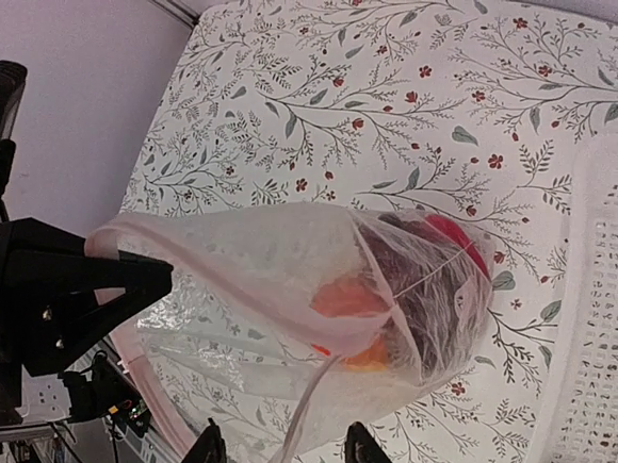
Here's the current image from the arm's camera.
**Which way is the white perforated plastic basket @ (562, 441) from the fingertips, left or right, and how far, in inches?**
10.9 in right

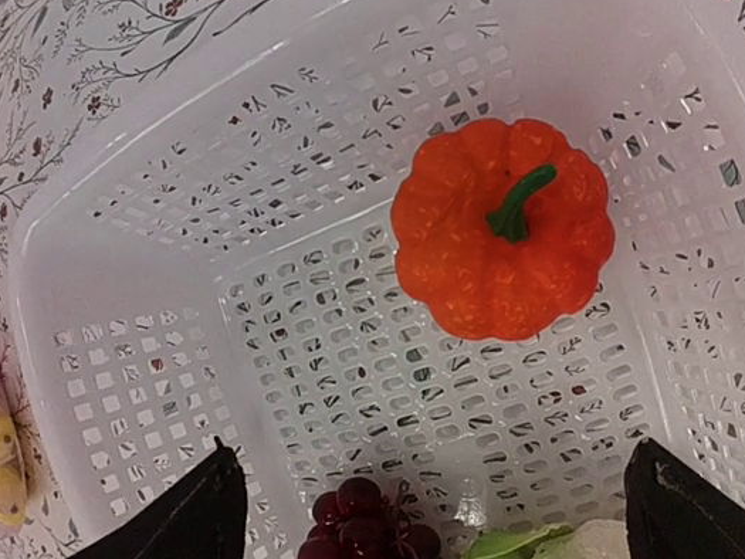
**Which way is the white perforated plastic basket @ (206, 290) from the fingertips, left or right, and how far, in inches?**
4.6 in left

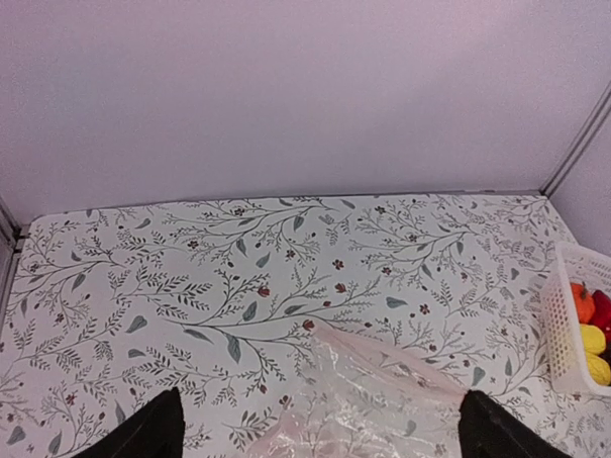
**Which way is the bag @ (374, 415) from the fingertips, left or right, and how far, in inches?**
2.5 in right

